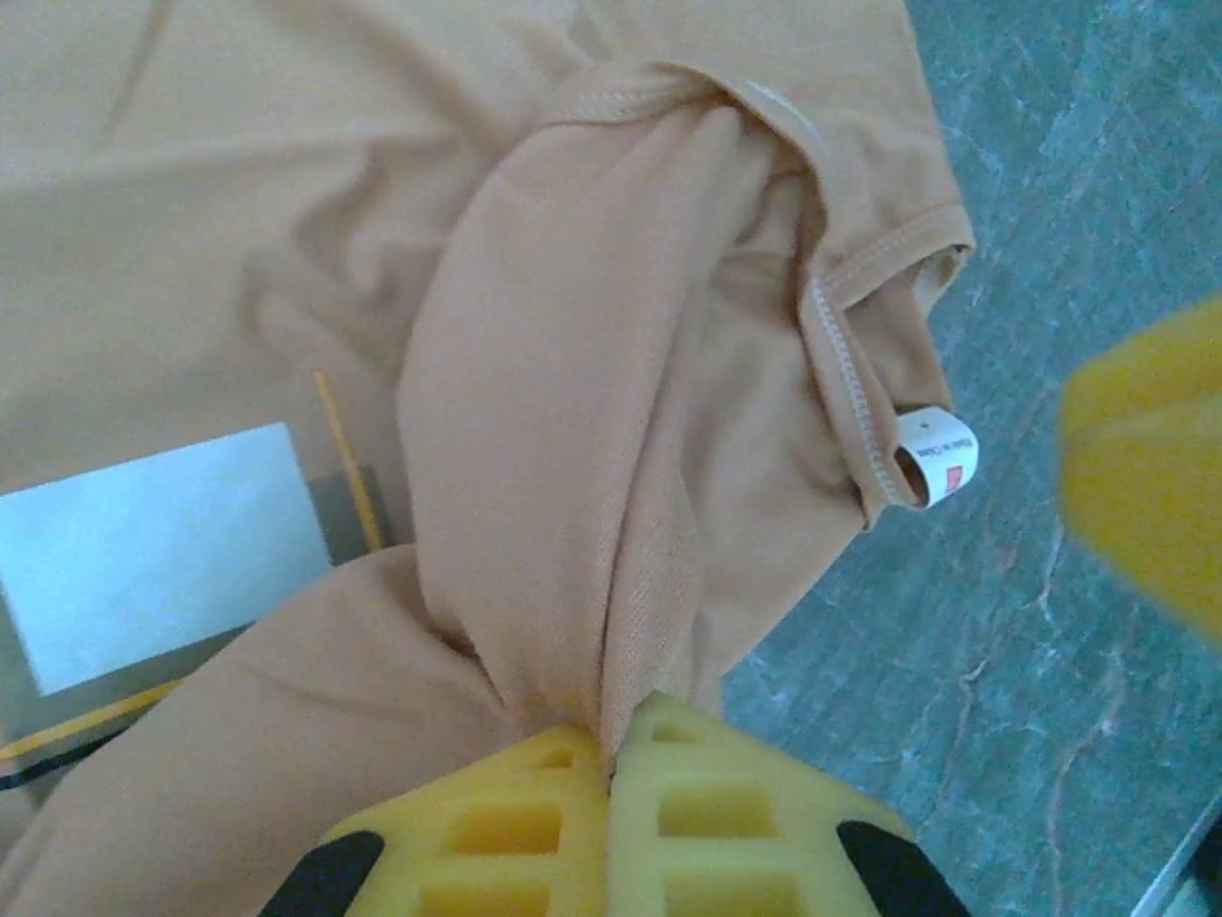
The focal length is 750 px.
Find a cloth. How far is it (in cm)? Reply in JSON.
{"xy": [722, 348], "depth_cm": 20.8}
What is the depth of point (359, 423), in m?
0.180
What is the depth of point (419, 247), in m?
0.184
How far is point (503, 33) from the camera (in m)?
0.191
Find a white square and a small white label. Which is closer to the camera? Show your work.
White square: at (142, 558), depth: about 16.2 cm
Small white label: at (940, 444), depth: about 22.2 cm
Comparison: 16.2 < 22.2
Answer: white square
